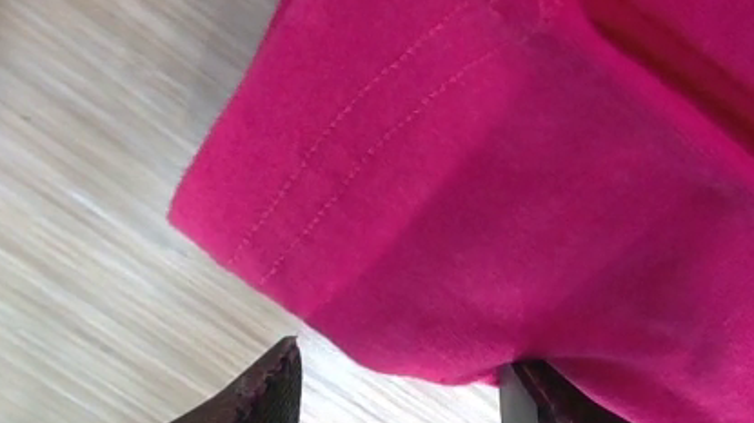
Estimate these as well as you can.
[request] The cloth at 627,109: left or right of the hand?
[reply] Right.
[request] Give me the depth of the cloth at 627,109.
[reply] 91 mm.
